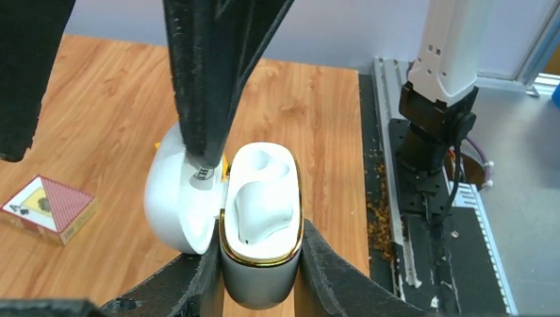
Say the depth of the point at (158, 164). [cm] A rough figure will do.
It's about 10 centimetres away.
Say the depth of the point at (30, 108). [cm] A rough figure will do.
It's about 13 centimetres away.
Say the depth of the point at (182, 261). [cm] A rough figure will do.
It's about 10 centimetres away.
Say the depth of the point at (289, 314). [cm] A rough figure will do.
It's about 43 centimetres away.
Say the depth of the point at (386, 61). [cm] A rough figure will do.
It's about 84 centimetres away.
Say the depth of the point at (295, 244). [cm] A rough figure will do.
It's about 10 centimetres away.
